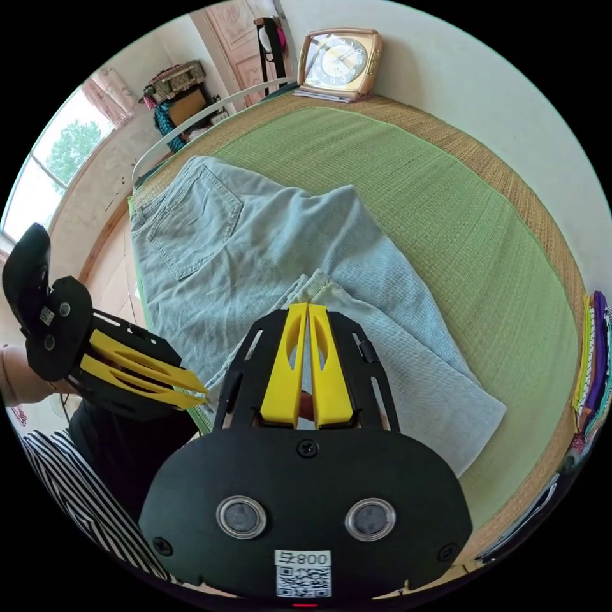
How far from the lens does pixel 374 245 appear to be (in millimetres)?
226

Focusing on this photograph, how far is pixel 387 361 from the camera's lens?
0.725 ft

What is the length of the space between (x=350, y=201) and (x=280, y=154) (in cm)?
33.5

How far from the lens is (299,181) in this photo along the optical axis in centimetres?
33.6

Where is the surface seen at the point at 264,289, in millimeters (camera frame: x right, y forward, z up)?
(-67, 266, 31)

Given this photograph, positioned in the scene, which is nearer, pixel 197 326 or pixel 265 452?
pixel 265 452

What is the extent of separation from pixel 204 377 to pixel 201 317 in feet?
0.315

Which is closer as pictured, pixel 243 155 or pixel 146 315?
pixel 146 315

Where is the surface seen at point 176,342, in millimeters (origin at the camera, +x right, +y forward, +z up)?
(-231, 261, -56)

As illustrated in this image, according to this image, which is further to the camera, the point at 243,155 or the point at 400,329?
the point at 243,155

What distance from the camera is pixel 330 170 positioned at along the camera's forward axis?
0.334 metres

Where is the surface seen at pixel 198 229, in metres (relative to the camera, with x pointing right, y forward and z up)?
(-0.230, 0.312, 0.170)

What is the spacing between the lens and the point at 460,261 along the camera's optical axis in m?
0.250

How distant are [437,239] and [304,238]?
0.248m

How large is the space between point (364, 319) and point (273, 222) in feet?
0.648

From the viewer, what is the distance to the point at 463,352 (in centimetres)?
21.9

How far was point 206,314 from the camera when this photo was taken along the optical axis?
0.862 feet

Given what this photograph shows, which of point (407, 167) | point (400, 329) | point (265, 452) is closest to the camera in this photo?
point (265, 452)

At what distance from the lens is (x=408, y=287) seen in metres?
0.217

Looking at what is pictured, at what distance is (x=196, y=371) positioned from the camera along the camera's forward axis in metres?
0.249

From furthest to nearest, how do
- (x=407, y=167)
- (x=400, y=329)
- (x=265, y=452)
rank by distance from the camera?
(x=407, y=167), (x=400, y=329), (x=265, y=452)

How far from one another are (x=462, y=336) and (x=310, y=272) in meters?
0.269

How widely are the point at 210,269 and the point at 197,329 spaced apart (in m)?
0.106
